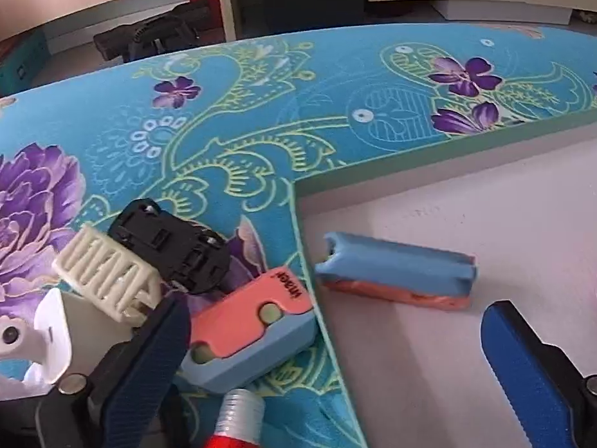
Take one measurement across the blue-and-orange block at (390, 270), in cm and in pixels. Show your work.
True size ≈ 6.4 cm
Endpoints: (326, 259), (472, 285)
Apparent size = √((472 - 326)² + (285 - 259)²) = 148 px
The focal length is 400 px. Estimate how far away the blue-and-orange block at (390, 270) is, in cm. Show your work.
Depth = focal length · true size / apparent size = 400 · 6.4 / 148 = 17.3 cm
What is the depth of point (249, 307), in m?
0.17
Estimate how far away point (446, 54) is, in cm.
33.9
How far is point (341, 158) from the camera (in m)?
0.26
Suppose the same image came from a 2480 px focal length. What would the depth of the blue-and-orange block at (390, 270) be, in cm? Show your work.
Depth = focal length · true size / apparent size = 2480 · 6.4 / 148 = 107.2 cm
